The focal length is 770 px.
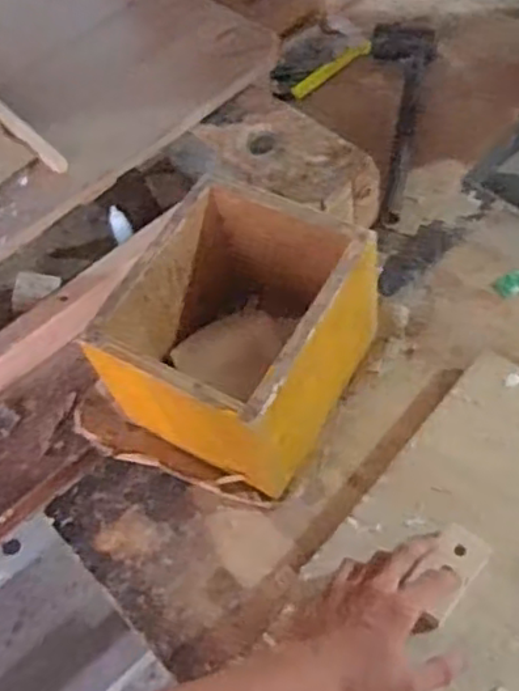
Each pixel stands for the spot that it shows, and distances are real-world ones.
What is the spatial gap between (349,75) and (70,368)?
1.841ft

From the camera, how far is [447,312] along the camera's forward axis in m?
0.819

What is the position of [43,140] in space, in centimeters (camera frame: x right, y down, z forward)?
(-24.3, -23.2, 85.3)

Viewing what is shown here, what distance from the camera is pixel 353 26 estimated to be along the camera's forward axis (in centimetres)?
110.1

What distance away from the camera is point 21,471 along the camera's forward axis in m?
0.791

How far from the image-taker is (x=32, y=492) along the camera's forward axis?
78.2 centimetres

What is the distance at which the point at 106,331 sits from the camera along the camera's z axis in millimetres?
658

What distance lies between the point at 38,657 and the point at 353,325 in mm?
1097

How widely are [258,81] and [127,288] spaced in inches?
15.14

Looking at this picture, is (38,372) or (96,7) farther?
(96,7)

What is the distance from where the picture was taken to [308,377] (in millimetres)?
668

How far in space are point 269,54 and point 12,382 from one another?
0.498 meters

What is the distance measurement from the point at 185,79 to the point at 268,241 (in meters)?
0.298

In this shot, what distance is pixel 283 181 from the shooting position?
2.705 feet

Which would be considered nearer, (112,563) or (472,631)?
(472,631)

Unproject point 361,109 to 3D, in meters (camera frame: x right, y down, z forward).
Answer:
(0.137, -0.321, 1.034)

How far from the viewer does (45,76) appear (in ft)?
3.136

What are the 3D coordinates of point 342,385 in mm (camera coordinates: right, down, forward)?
(83, 39, 766)

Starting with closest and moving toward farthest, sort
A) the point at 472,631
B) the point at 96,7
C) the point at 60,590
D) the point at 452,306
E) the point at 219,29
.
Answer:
the point at 472,631, the point at 452,306, the point at 219,29, the point at 96,7, the point at 60,590

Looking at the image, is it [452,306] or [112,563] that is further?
[452,306]

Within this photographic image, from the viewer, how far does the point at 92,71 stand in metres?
0.941

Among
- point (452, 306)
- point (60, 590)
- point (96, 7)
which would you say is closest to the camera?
point (452, 306)

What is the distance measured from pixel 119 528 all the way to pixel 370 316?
0.320 meters
